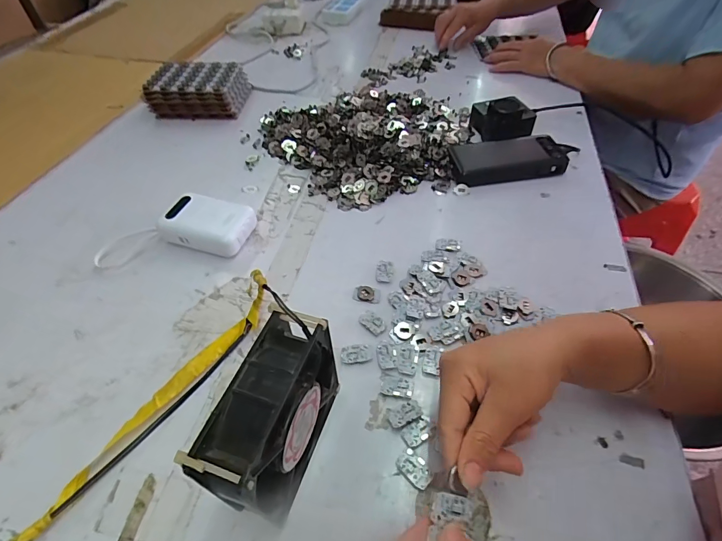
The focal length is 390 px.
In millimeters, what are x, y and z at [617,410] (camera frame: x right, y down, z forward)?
(223, 121, 342)

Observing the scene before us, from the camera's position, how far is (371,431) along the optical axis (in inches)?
13.48

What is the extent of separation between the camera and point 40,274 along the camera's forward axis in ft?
1.564

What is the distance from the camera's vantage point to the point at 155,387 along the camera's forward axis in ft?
1.237

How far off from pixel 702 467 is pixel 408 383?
1.370 feet

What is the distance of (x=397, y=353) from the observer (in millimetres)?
382

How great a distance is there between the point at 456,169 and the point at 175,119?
1.648 ft

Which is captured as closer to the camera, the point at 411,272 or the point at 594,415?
the point at 594,415

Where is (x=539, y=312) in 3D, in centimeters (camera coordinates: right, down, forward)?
(18.4, 4.4, 40.6)

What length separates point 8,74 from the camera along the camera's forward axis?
0.767m

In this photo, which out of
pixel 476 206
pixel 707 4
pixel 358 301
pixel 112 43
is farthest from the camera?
pixel 112 43

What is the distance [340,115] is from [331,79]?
213mm

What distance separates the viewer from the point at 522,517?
0.297 meters

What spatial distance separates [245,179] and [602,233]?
487 millimetres

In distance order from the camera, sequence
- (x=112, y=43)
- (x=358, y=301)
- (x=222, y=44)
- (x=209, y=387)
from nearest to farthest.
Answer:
(x=209, y=387) < (x=358, y=301) < (x=222, y=44) < (x=112, y=43)

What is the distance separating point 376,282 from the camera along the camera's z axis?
442 mm

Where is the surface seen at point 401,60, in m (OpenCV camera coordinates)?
(0.087, -0.443, 0.830)

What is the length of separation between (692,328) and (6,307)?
68.3 cm

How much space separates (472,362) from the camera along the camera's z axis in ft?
0.912

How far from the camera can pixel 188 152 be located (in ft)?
2.070

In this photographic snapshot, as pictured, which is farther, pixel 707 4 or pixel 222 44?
pixel 222 44

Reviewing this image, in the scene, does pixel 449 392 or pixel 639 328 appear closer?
pixel 449 392

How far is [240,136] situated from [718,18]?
757 mm
